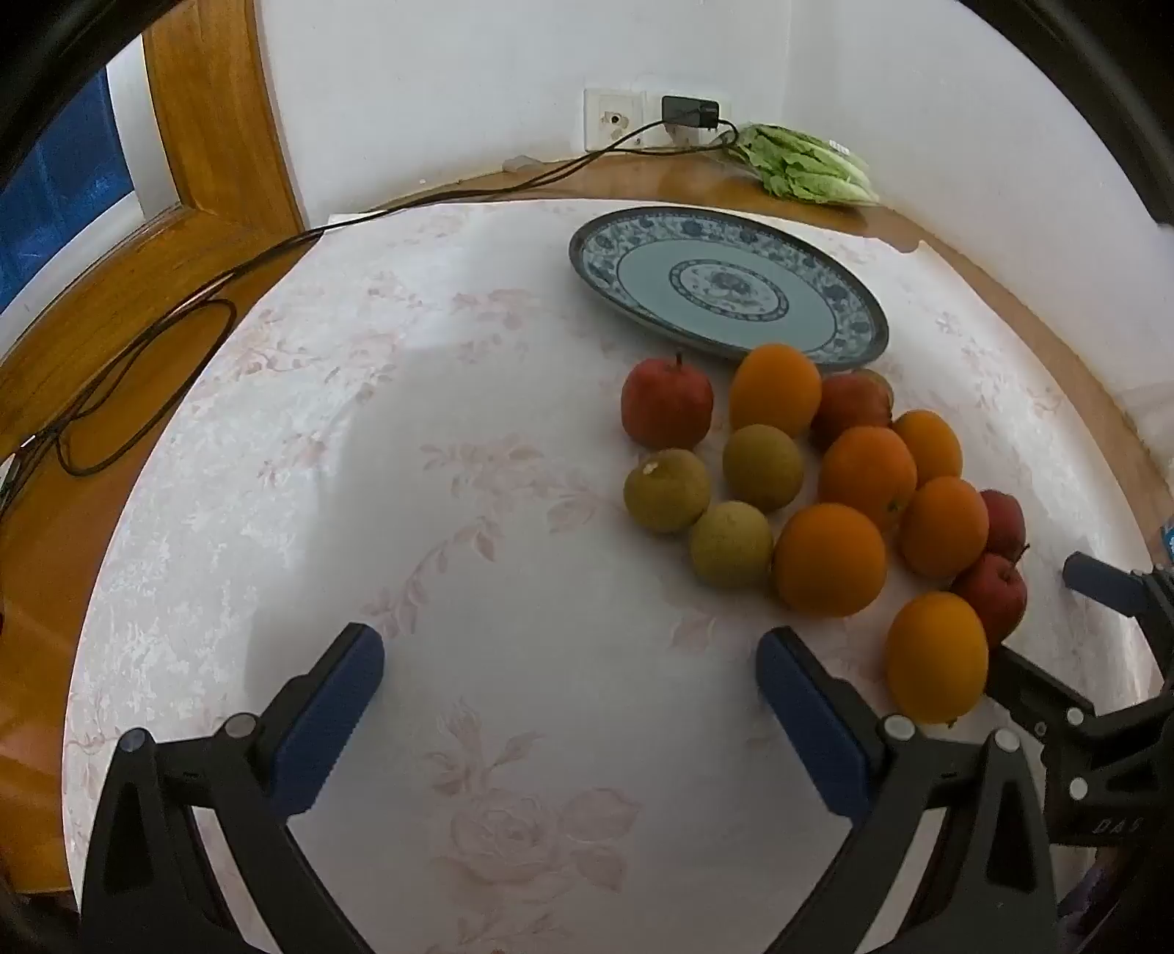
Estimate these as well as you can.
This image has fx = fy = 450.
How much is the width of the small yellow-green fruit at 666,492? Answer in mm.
~24 mm
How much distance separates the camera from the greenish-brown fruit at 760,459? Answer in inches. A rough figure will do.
~5 in
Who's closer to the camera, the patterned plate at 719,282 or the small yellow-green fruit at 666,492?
the small yellow-green fruit
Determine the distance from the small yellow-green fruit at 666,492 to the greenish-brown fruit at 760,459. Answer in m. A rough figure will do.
~0.03 m
